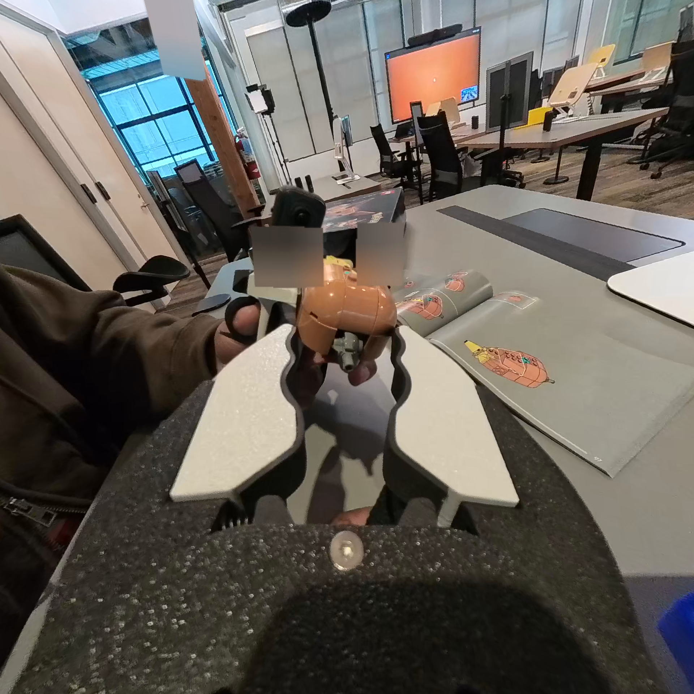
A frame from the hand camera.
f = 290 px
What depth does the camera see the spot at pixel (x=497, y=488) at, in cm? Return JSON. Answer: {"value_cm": 6.4}
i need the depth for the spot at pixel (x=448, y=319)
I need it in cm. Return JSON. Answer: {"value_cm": 32.6}
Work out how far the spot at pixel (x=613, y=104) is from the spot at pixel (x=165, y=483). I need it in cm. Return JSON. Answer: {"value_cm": 575.4}
